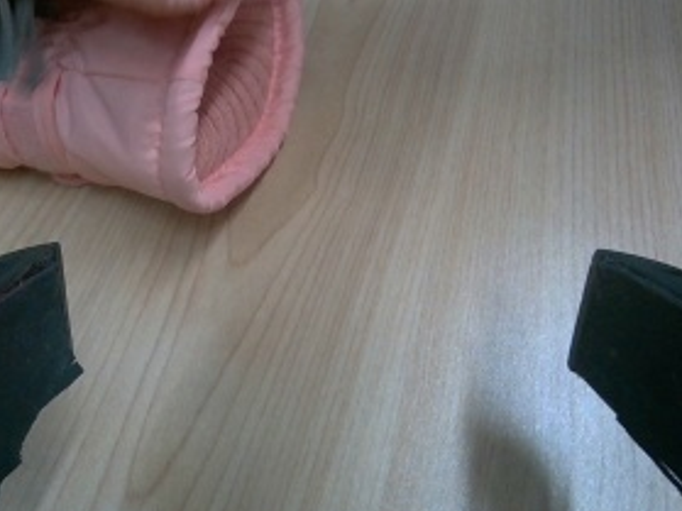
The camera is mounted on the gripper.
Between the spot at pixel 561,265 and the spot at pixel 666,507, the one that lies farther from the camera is the spot at pixel 561,265.
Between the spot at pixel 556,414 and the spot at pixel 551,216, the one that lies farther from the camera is the spot at pixel 551,216.
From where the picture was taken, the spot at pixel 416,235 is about fourteen centimetres away.
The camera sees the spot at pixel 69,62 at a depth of thirteen centimetres.
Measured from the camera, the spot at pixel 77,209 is fifteen centimetres away.
